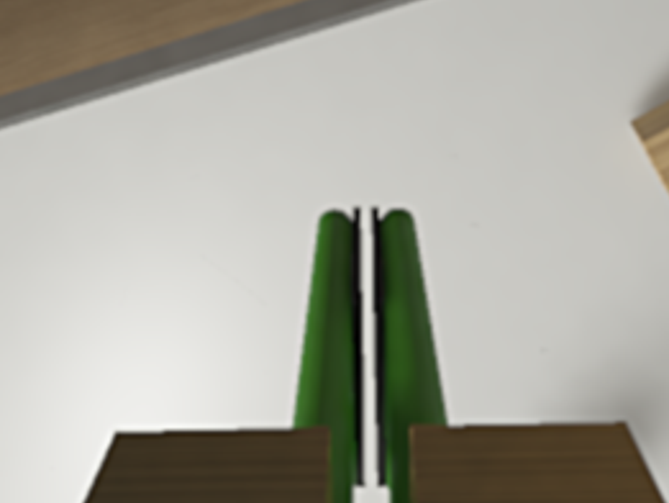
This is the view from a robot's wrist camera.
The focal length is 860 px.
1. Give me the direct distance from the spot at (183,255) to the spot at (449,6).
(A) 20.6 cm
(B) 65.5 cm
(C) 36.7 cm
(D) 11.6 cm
D
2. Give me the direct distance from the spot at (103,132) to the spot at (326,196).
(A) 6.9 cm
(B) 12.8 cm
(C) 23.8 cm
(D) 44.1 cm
A
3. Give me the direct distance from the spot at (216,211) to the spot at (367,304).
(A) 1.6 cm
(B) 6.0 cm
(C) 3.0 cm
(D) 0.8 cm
B
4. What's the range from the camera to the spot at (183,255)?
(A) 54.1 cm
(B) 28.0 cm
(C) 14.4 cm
B
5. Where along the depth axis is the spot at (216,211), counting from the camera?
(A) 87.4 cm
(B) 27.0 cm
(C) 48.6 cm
B
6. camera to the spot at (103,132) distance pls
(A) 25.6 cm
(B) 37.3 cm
A
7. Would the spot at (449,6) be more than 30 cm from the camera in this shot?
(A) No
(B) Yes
A
